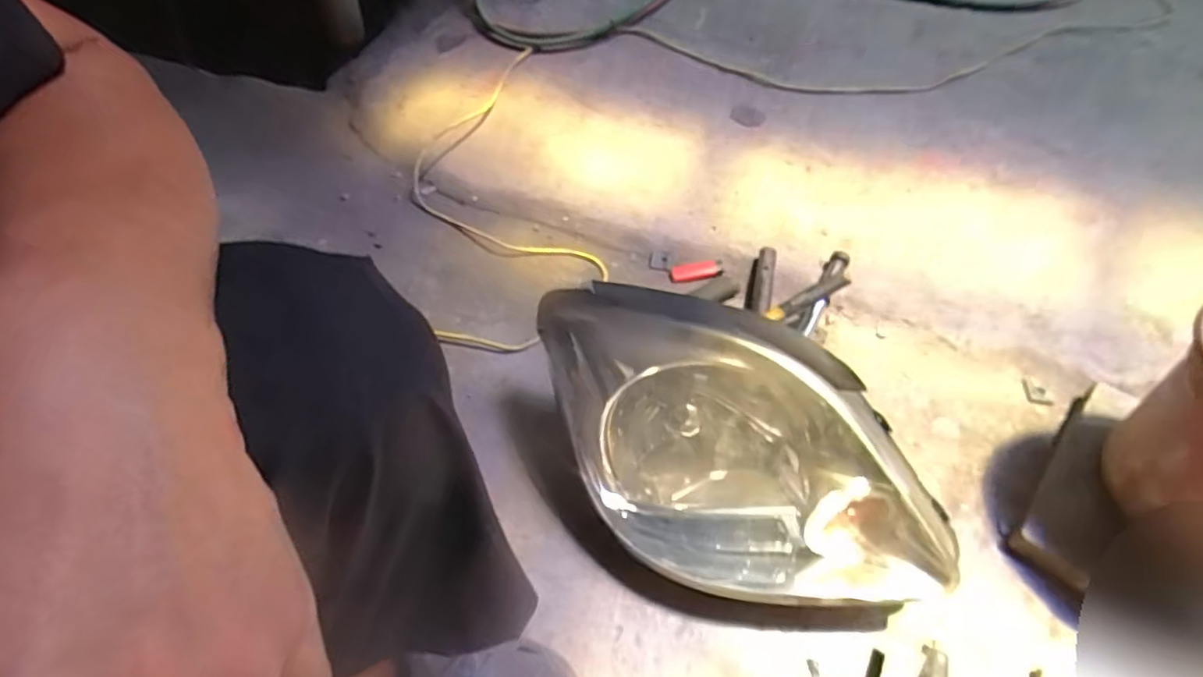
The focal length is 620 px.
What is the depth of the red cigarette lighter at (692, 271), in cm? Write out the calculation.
Edge pixels: (668, 275), (722, 267)
True span: about 8.2 cm
Span in the image = sqrt((722 - 668)^2 + (275 - 267)^2) = 55 px
Distance = focal length * true span / span in the image = 620 * 8.2 / 55 = 92.4 cm
